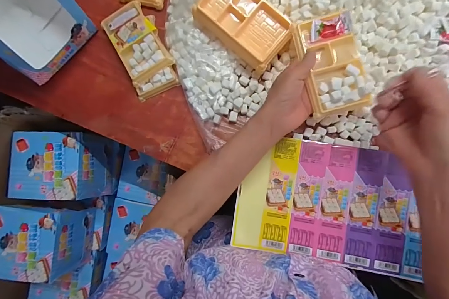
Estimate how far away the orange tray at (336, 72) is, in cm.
35.3
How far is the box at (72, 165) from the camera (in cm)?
61.1
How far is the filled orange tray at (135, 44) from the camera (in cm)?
42.9
